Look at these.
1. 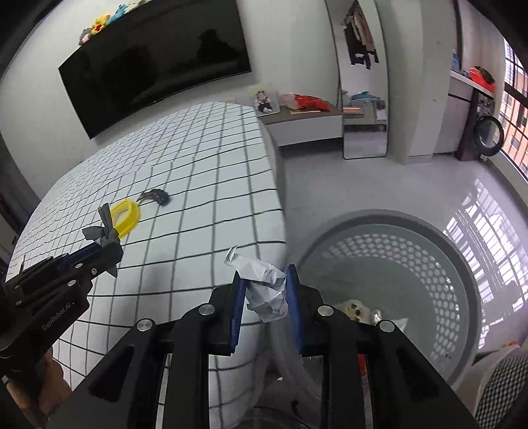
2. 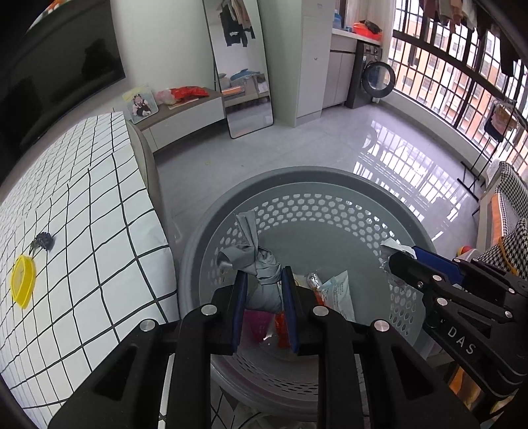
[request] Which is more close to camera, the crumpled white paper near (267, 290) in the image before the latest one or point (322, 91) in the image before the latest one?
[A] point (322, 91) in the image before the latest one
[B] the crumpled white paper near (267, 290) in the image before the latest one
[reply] B
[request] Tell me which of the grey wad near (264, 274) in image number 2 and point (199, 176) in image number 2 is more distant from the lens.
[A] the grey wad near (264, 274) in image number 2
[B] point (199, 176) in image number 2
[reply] B
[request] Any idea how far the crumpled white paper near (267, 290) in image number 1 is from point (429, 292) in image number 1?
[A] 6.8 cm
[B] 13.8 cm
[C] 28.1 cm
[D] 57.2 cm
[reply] C
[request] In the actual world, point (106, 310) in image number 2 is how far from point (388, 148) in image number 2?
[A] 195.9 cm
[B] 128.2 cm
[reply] A
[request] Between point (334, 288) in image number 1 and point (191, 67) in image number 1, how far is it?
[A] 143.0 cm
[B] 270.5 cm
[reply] A
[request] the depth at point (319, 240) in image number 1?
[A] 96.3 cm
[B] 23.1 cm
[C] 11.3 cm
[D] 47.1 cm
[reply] B
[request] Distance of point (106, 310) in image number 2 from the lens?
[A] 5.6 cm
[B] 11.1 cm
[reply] B
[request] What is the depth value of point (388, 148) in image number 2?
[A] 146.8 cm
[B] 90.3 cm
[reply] A
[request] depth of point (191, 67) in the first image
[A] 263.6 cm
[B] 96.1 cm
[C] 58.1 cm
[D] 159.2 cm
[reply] B
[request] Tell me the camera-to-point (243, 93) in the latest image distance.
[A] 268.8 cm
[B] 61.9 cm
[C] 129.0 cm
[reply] C
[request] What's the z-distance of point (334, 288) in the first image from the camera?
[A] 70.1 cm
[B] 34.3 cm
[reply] B
